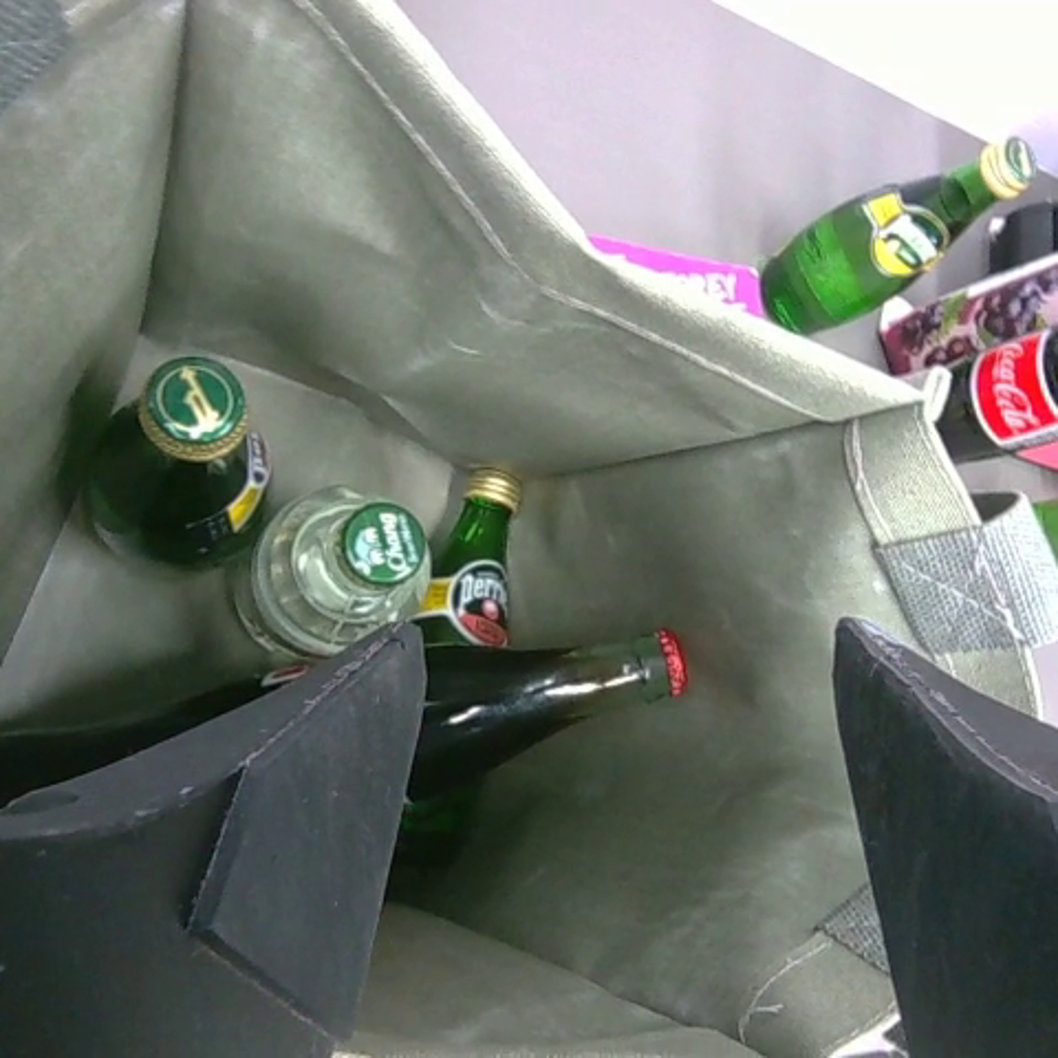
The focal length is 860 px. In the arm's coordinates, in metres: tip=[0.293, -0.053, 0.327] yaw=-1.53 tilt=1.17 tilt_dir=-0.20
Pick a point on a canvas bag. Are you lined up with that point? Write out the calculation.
Canvas bag: at (263, 186)
Going straight down, the gripper lands at: (322, 701)
Gap right in the image ≈ -0.062 m
Gap up in the image ≈ 0.131 m
Image right, in the arm's axes = (cos(yaw), sin(yaw)) = (cos(-1.53), sin(-1.53)) = (0.041, -0.999)
Image up, in the arm's axes = (-sin(yaw), cos(yaw)) = (0.999, 0.041)
Move = gap right · image right + gap up · image up = -0.062 · (0.041, -0.999) + 0.131 · (0.999, 0.041) = (0.128, 0.067) m
New position = tip + move = (0.293, -0.053) + (0.128, 0.067) = (0.421, 0.014) m
Length of the move = √(0.128² + 0.067²) = 0.144 m
Lined up (within 0.02 m)? 0.144 ≥ 0.02, so no
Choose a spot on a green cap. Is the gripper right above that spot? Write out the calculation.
Green cap: at (384, 541)
Going straight down, the gripper lands at: (322, 701)
Gap right in the image ≈ -0.012 m (measured in the arm's xy plane; from this camera angle, the point appears right of the landing spot)
Gap up in the image ≈ 0.045 m
Image right, in the arm's axes = (cos(yaw), sin(yaw)) = (cos(-1.53), sin(-1.53)) = (0.041, -0.999)
Image up, in the arm's axes = (-sin(yaw), cos(yaw)) = (0.999, 0.041)
Move = gap right · image right + gap up · image up = -0.012 · (0.041, -0.999) + 0.045 · (0.999, 0.041) = (0.044, 0.014) m
New position = tip + move = (0.293, -0.053) + (0.044, 0.014) = (0.337, -0.039) m
Length of the move = √(0.044² + 0.014²) = 0.046 m
Lined up (within 0.02 m)? 0.046 ≥ 0.02, so no
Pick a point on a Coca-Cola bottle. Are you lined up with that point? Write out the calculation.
Coca-Cola bottle: at (1052, 384)
Going straight down, the gripper lands at: (322, 701)
Gap right in the image ≈ 0.325 m
Gap up in the image ≈ 0.163 m
Image right, in the arm's axes = (cos(yaw), sin(yaw)) = (cos(-1.53), sin(-1.53)) = (0.041, -0.999)
Image up, in the arm's axes = (-sin(yaw), cos(yaw)) = (0.999, 0.041)
Move = gap right · image right + gap up · image up = 0.325 · (0.041, -0.999) + 0.163 · (0.999, 0.041) = (0.176, -0.318) m
New position = tip + move = (0.293, -0.053) + (0.176, -0.318) = (0.469, -0.371) m
Length of the move = √(0.176² + (-0.318)²) = 0.363 m
Lined up (within 0.02 m)? 0.363 ≥ 0.02, so no
